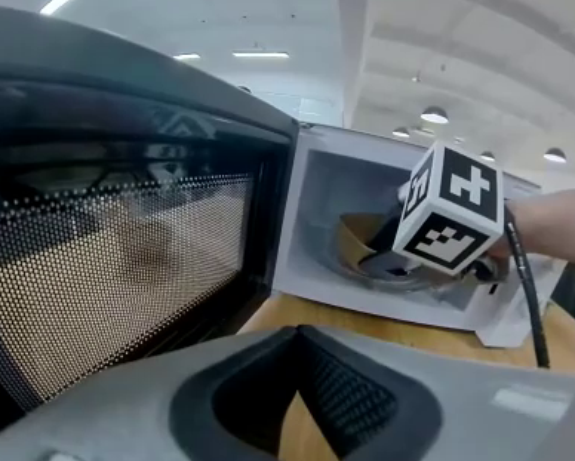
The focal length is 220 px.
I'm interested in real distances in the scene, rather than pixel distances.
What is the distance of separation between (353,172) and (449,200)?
0.507ft

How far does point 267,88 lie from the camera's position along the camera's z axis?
4.752 meters

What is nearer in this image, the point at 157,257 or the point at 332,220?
the point at 157,257

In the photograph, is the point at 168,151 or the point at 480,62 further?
the point at 480,62

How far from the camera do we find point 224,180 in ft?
0.588

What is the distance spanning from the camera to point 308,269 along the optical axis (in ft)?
1.059

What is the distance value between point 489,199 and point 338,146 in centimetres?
17.0

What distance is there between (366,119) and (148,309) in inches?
278.13

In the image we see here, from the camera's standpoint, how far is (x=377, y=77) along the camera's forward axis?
14.450 feet

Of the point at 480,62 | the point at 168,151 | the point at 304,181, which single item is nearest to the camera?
the point at 168,151

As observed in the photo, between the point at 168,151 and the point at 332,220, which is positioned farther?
the point at 332,220

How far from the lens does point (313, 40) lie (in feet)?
12.063

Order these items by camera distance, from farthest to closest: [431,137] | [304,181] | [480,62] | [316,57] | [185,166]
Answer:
[431,137] > [316,57] > [480,62] > [304,181] > [185,166]

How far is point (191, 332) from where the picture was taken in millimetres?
176

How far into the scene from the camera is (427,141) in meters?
5.592

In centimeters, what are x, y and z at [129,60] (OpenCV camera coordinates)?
(-6.4, -6.7, 6.4)

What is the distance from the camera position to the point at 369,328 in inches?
11.73

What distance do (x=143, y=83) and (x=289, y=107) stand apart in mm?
5605

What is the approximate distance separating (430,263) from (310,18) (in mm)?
4902

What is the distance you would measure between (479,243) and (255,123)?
19.6 centimetres

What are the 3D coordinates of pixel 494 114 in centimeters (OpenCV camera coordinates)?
(505.6, -277.0, 381.3)

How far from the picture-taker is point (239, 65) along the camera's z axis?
4.512 metres

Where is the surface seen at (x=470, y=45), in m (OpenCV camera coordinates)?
(3.109, -3.121, 2.381)
